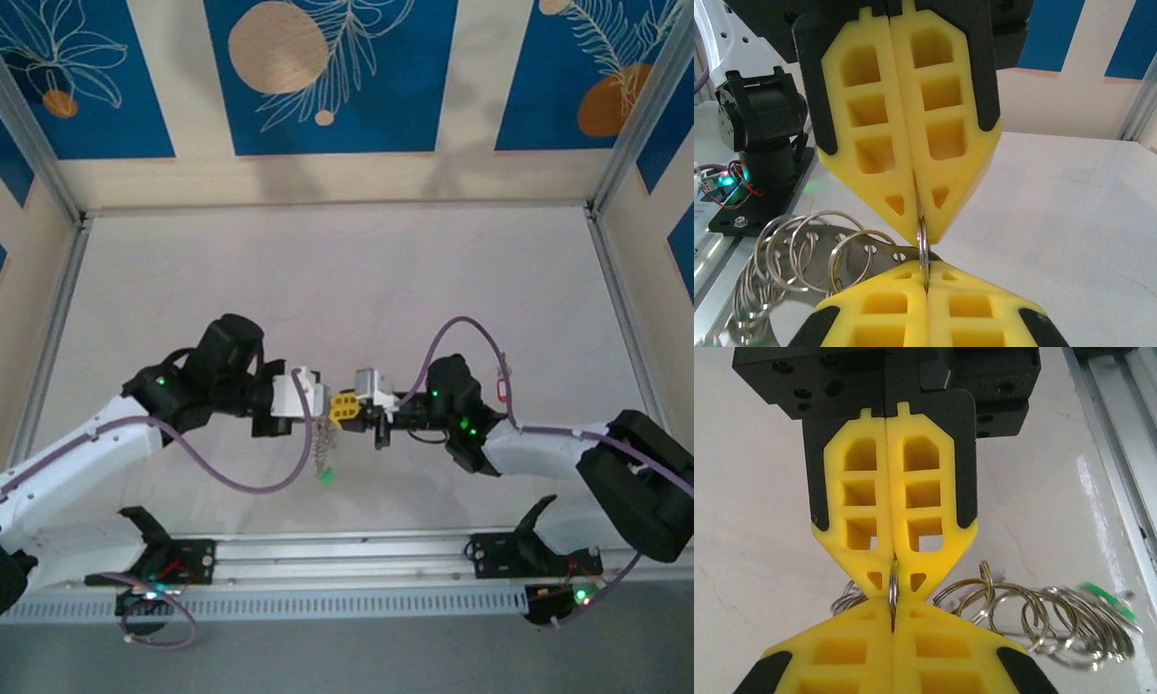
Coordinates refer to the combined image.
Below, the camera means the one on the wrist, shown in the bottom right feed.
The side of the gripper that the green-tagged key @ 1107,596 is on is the right.
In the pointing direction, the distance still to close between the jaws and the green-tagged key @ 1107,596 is 11 centimeters.
